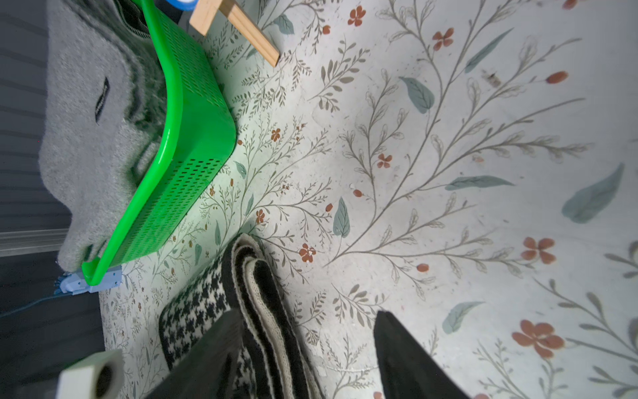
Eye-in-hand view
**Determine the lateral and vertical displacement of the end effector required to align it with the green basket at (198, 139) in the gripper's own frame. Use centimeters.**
Left 12.3cm; up 3.1cm.

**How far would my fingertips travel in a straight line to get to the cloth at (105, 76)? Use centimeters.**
33.5cm.

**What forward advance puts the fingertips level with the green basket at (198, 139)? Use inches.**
7.0in.

